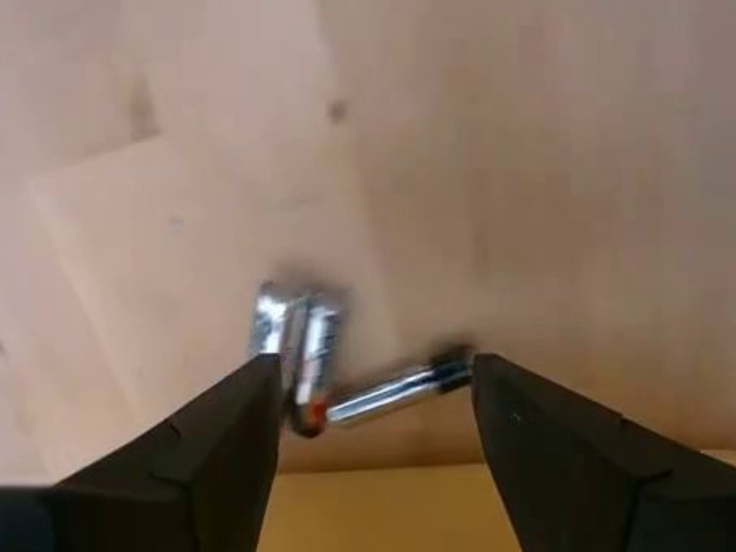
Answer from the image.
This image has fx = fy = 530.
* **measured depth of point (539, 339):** 5.6 inches
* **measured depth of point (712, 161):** 4.8 inches
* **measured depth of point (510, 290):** 5.5 inches
